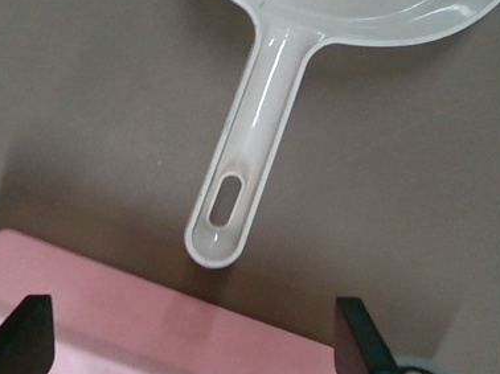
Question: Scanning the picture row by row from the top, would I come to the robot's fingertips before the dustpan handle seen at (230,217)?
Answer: no

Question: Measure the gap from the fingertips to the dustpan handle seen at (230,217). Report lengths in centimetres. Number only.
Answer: 10.8

